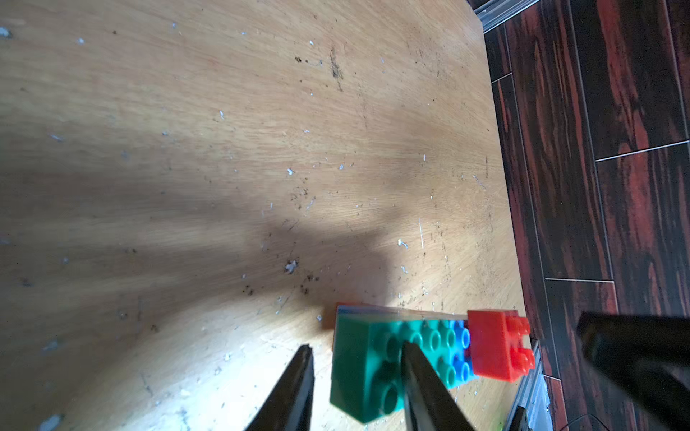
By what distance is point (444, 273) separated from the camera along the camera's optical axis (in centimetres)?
29.4

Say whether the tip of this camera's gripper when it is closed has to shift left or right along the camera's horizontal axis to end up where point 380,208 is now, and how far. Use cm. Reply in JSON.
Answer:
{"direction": "right", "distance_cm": 2.5}

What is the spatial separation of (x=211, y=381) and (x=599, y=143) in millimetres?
688

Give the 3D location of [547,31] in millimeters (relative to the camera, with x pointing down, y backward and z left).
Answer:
(-368, -507, -407)

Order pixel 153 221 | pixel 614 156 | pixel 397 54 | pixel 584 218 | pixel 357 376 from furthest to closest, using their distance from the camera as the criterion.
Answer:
pixel 584 218 > pixel 614 156 > pixel 397 54 > pixel 153 221 > pixel 357 376

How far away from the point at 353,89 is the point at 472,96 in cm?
33.7

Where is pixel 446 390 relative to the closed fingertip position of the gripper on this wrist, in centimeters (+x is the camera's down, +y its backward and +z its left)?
(-0.8, 3.2, -2.4)

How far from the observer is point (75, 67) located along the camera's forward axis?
0.312ft

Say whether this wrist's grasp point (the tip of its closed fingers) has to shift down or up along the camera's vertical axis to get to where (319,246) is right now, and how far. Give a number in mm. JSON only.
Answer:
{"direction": "up", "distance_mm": 32}

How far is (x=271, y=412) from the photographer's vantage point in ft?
0.204

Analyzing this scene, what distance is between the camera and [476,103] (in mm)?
456

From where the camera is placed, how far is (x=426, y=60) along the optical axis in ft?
1.058

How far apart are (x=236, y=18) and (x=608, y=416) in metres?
0.872

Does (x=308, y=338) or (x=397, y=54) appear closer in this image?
(x=308, y=338)

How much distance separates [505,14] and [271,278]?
726mm

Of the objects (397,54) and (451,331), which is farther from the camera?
(397,54)

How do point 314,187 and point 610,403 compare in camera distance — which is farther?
point 610,403

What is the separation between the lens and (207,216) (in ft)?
0.400

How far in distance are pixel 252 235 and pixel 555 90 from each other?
2.171 feet

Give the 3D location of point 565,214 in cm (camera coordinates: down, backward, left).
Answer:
(-0.8, -51.8, -45.5)

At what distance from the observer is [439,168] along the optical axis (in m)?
0.314

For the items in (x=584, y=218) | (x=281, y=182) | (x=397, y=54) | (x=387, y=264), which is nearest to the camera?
(x=281, y=182)

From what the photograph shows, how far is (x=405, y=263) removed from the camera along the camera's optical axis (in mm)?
238

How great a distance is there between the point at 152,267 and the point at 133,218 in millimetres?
21

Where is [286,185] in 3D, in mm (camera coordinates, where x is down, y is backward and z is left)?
(-20, -155, 43)

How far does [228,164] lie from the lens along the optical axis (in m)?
0.132

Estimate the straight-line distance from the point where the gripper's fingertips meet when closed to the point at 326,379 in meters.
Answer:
0.086
